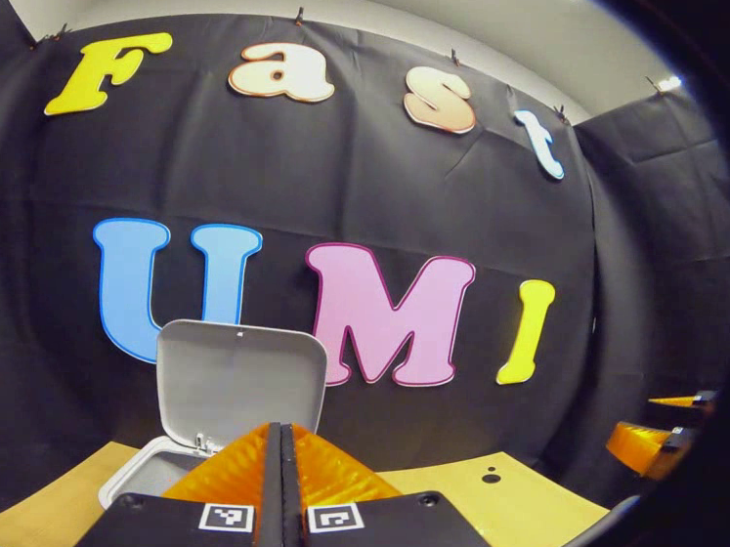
> Checking: how far is the spot at [251, 148] from my camera right now in millimeters?
The spot at [251, 148] sits about 535 millimetres away.
> Is the separation between the spot at [197, 341] and the camera under 200 millimetres? Yes or no?
No
> Figure out whether the spot at [60, 192] or the spot at [504, 455] is nearer the camera.
The nearer one is the spot at [60, 192].
> How far is the spot at [448, 281] from where the picture was taken in millimeters?
The spot at [448, 281] sits about 639 millimetres away.
> If I'm looking through this camera, how far away is the spot at [124, 225] in millimeters?
About 431 millimetres from the camera.
